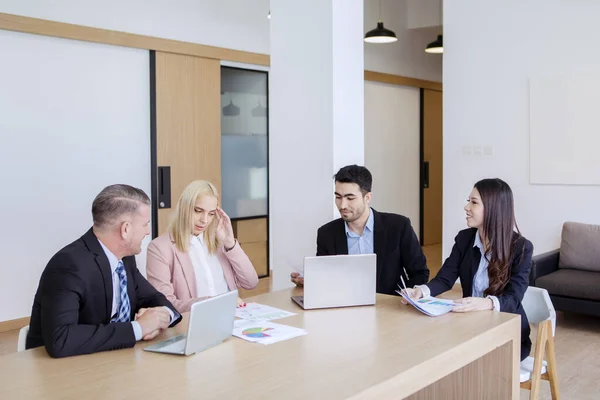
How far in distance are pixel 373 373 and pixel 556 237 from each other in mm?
5088

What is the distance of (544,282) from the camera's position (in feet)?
20.0

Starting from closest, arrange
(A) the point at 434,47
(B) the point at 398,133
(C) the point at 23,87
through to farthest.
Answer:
(C) the point at 23,87 → (A) the point at 434,47 → (B) the point at 398,133

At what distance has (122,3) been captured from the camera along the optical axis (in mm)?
6719

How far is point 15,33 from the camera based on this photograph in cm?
600

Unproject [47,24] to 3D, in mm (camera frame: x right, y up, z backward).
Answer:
(-2153, 1497, -6117)

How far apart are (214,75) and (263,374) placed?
5.70 meters

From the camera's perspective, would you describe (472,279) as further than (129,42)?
No

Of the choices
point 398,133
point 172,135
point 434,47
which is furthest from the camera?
point 398,133

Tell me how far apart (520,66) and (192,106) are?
3.30 metres

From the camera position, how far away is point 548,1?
22.3 ft

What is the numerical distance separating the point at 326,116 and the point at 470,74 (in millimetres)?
3217

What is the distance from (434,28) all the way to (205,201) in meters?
8.25

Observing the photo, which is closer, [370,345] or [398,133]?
[370,345]

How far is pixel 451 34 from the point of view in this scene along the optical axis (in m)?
7.43

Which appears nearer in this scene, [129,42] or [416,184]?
[129,42]

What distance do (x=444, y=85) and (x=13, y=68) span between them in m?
4.16

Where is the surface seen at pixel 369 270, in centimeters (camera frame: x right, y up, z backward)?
(31, -32, -323)

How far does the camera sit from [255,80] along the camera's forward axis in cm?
826

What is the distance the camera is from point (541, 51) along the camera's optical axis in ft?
22.5

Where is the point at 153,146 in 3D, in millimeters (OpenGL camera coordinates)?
(-1449, 529, -7094)

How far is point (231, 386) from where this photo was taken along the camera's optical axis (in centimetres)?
218

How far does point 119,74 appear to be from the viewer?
6.79 meters
